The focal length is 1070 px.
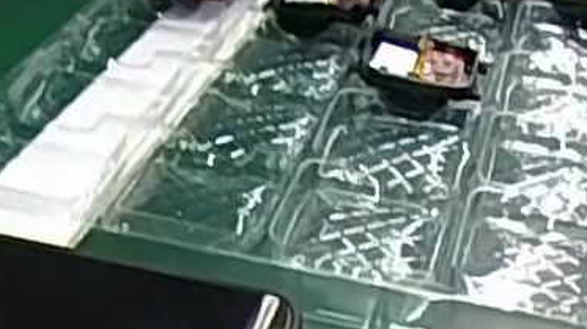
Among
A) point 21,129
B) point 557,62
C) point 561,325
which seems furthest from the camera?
point 557,62

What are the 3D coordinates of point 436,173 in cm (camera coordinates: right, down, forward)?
(4.8, 0.3, 36.0)

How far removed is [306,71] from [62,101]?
0.304 ft

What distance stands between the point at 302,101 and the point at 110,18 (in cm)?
10.0

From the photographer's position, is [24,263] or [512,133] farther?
[512,133]

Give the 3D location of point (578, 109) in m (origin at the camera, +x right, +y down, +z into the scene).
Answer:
(0.107, -0.021, 0.399)

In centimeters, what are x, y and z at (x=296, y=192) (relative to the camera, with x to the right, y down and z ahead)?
(0.1, 0.9, 34.3)

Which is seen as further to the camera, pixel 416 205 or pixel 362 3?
pixel 362 3

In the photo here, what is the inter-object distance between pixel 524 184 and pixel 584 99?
0.237ft

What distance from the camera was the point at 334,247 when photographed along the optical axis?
12.60 inches

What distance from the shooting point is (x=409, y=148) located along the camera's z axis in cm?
37.0

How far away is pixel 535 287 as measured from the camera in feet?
1.017

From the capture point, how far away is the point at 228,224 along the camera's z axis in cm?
32.8

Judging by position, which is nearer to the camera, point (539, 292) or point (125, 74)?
point (539, 292)

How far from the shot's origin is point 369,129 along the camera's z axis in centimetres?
37.9

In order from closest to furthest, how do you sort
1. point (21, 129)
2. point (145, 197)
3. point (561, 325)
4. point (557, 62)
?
point (561, 325) < point (145, 197) < point (21, 129) < point (557, 62)

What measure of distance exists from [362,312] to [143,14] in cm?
20.6

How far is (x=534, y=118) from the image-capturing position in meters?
0.390

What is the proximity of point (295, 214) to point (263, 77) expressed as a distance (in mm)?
94

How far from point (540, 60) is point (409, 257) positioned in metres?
0.142

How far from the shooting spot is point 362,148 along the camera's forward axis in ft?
1.217

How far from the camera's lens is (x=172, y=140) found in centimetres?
36.9

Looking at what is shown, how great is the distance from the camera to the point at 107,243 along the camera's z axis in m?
0.312
